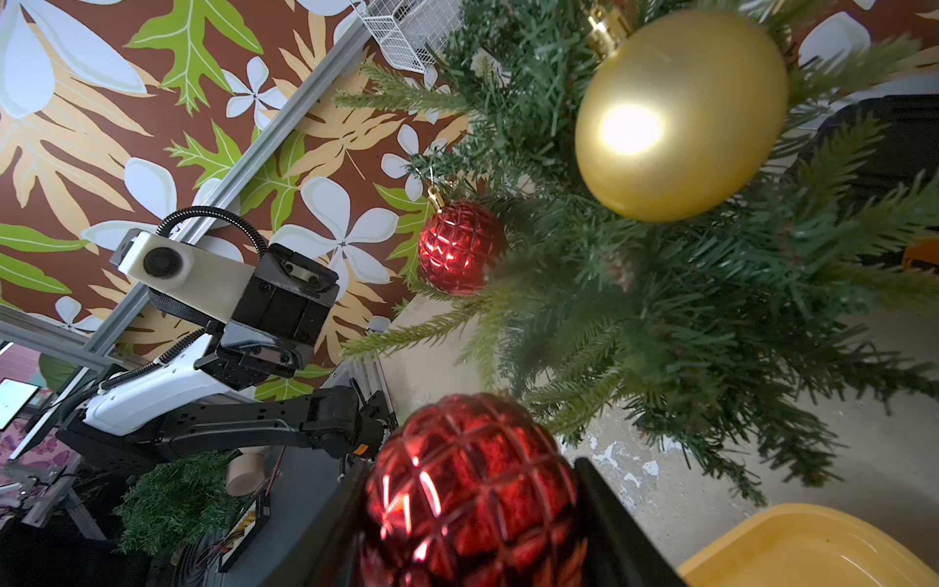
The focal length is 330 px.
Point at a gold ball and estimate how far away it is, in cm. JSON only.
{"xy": [682, 108], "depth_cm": 8.9}
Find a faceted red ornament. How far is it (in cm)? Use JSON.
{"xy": [471, 487], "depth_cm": 6.6}
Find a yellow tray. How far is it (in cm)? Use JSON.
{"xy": [800, 545], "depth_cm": 25.2}
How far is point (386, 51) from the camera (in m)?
0.587
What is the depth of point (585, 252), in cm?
13.3
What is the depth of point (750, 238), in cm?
14.5
